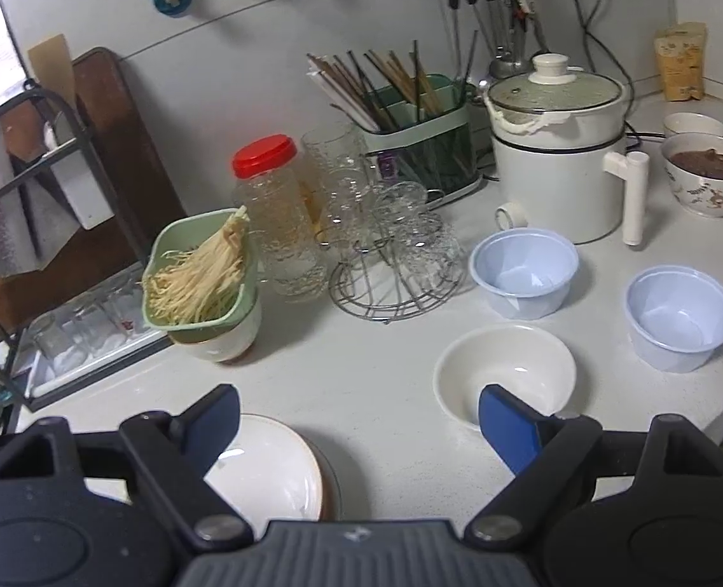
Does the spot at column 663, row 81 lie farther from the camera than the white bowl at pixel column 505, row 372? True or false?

true

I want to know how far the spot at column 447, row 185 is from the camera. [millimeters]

The spot at column 447, row 185 sits about 665 mm away.

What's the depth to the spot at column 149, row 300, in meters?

That's 0.492 m.

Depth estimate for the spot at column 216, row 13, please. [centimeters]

Looks like 52.9 cm.

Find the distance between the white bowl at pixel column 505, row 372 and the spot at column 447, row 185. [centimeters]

Straight line: 34.2 cm.

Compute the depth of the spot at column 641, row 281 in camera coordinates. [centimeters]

Maybe 40.4 cm.

